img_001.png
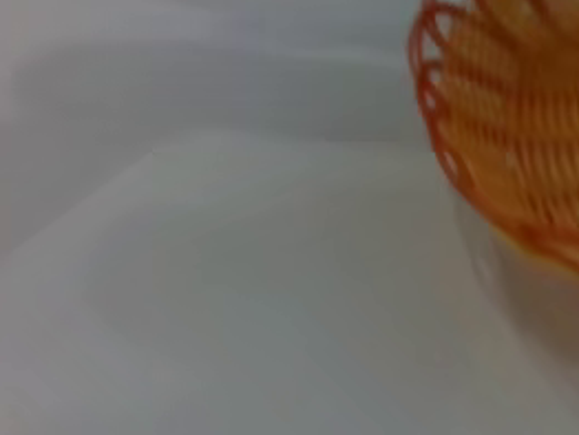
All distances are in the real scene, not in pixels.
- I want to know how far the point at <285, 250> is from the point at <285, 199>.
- About 0.030 m.
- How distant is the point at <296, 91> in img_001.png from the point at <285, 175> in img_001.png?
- About 0.060 m.
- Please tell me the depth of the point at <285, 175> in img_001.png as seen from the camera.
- About 0.461 m.
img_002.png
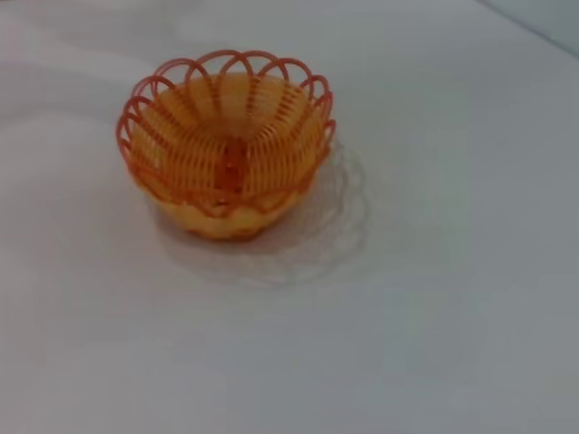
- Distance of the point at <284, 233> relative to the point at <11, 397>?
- About 0.161 m.
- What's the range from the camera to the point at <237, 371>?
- About 0.346 m.
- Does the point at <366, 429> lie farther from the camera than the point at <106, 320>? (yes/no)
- No.
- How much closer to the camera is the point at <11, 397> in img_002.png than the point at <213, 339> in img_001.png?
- 0.053 m.
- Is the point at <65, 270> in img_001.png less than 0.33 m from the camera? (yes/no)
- No.
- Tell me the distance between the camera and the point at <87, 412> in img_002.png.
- About 0.329 m.
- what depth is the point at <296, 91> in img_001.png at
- About 0.511 m.
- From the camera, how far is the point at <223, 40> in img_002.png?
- About 0.667 m.
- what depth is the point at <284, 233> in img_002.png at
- About 0.432 m.
